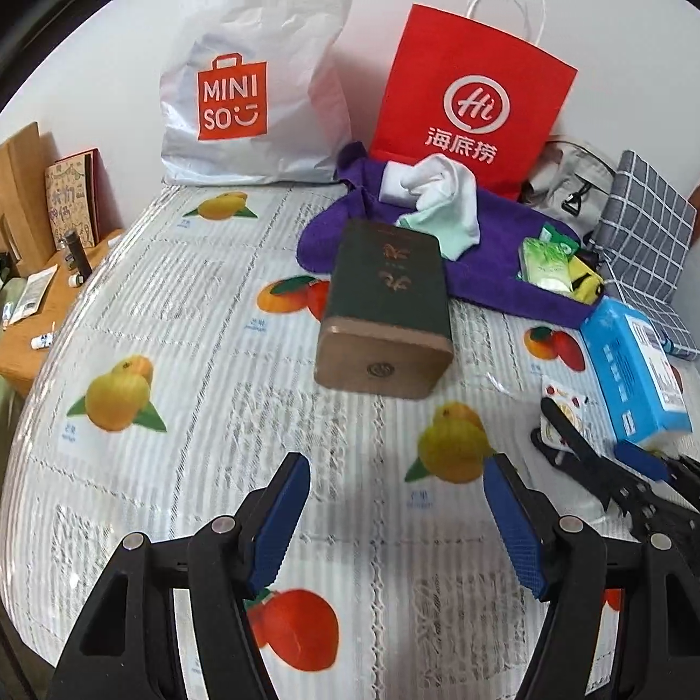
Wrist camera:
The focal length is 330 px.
- Pushing it away from the image centre, which direction does the red paper bag at pixel (x=472, y=93) go: right or left?
- Right.
- For the red paper bag at pixel (x=472, y=93) to come early in a sideways sweep across the picture, which side should the sweep start on, left or right?
- Right.
